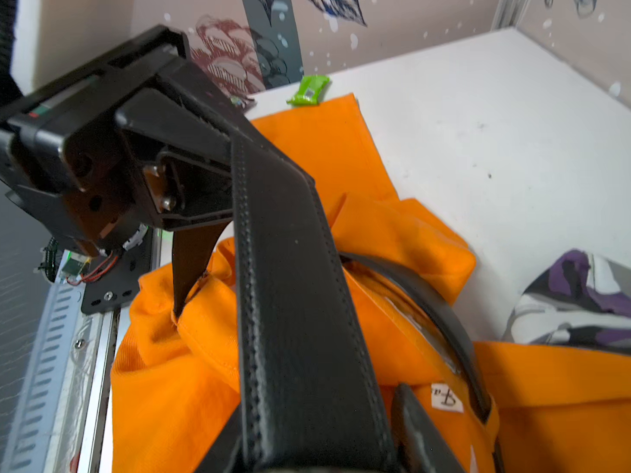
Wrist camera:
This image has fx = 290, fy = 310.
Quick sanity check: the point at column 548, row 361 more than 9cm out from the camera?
yes
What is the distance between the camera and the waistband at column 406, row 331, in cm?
Its depth is about 17.8cm.
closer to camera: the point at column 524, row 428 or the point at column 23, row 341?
The point at column 524, row 428 sits closer.
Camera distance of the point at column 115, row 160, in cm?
About 11.9cm from the camera.
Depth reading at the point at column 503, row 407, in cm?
20.7cm from the camera.
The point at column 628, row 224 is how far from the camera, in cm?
Roughly 32.1cm from the viewpoint.
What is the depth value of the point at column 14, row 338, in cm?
Looks like 34.9cm.
